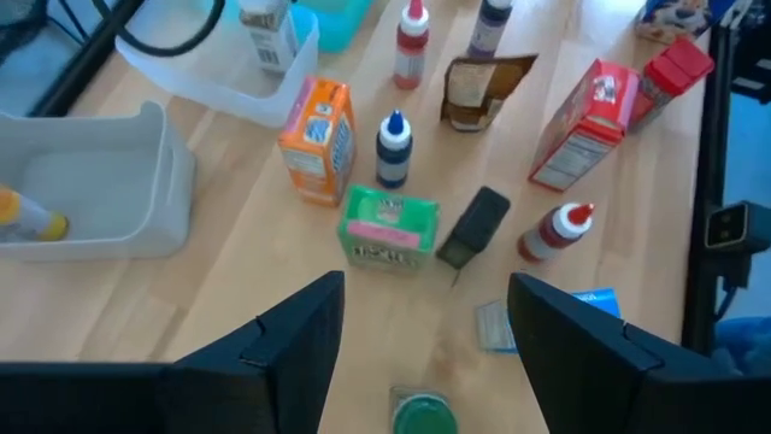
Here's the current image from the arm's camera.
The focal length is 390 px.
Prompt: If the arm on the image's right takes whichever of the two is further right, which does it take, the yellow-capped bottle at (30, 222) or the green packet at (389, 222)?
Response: the green packet

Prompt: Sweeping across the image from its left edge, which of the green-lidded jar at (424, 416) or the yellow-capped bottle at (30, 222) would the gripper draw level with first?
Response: the yellow-capped bottle

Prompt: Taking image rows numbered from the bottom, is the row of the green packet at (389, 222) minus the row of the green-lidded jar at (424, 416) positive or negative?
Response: positive

